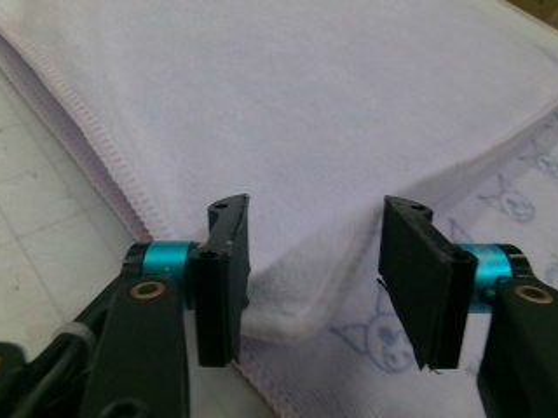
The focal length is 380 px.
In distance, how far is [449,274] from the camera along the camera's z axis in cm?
7.1

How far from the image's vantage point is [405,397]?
11.3cm

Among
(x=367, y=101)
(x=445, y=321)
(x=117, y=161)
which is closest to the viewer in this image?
(x=445, y=321)

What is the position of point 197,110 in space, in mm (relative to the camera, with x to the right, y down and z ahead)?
(-35, -43, 164)

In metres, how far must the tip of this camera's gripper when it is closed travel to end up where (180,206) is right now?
0.04

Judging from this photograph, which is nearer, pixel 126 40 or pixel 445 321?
pixel 445 321

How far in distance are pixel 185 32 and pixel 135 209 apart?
130 mm

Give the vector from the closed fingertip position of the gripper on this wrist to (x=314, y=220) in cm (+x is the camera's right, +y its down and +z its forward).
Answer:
(0.3, -0.3, 1.9)

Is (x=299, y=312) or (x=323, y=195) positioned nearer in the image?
(x=299, y=312)

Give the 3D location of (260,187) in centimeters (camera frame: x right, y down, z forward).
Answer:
(-0.7, -0.8, 13.9)

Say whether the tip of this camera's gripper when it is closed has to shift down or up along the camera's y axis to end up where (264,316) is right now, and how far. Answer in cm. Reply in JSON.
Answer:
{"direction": "down", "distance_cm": 1.9}

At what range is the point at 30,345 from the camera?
96 millimetres

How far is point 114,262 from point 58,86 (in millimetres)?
71

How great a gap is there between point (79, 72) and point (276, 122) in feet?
0.28

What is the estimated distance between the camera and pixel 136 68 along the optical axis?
170 mm

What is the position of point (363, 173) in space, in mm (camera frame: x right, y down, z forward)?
(37, -16, 165)

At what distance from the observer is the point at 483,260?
0.258 feet

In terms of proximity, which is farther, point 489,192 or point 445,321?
point 489,192

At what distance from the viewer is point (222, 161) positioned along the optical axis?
0.474 ft

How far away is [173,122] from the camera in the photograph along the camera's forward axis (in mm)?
153

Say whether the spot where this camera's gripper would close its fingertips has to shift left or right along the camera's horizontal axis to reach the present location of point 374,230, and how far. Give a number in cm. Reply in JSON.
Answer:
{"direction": "right", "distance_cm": 2.4}

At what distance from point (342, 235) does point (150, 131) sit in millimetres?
81

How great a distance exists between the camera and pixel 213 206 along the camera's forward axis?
97mm

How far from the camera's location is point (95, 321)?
67 millimetres

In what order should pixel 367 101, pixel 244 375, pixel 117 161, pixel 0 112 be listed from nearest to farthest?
pixel 244 375
pixel 117 161
pixel 0 112
pixel 367 101

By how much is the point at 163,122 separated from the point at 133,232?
0.06m

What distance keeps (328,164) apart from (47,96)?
0.12 m
